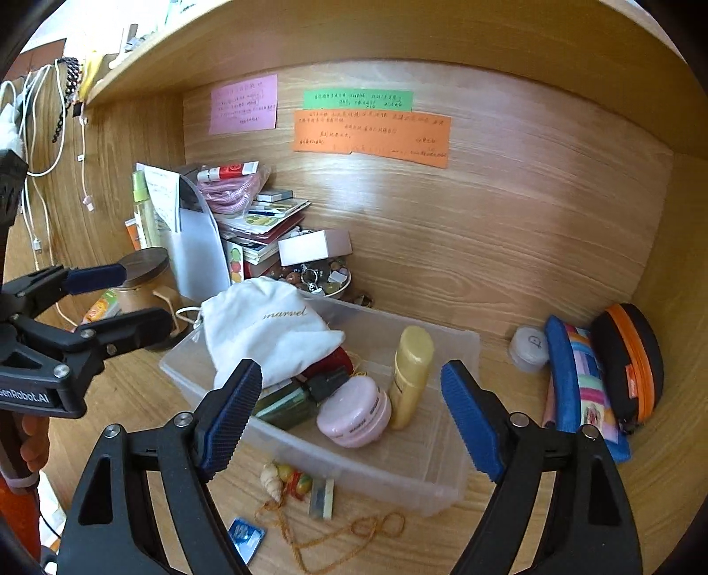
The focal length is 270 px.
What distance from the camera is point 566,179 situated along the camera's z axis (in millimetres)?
220

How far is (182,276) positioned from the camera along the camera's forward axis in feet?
1.251

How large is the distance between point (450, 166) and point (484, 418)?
11.38 inches

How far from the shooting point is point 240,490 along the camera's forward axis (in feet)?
0.572

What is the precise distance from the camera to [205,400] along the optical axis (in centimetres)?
7.8

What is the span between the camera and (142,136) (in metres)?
0.304

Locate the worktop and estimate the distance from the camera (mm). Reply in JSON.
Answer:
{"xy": [509, 319], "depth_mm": 336}

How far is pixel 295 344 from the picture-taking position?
0.210 meters

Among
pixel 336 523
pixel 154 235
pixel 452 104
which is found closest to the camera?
pixel 336 523

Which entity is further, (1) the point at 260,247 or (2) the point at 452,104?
(1) the point at 260,247

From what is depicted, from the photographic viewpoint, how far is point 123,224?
1.100ft

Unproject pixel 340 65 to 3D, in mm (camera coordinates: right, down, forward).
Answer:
(-11, -282, 250)

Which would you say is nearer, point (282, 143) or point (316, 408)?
point (316, 408)

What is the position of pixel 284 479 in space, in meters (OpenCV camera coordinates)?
(-0.053, 0.149, 0.180)

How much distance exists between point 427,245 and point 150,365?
0.392 m

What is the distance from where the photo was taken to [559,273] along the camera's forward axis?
0.275m

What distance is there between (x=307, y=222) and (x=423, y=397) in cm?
28.6

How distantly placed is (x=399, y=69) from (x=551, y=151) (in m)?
0.196
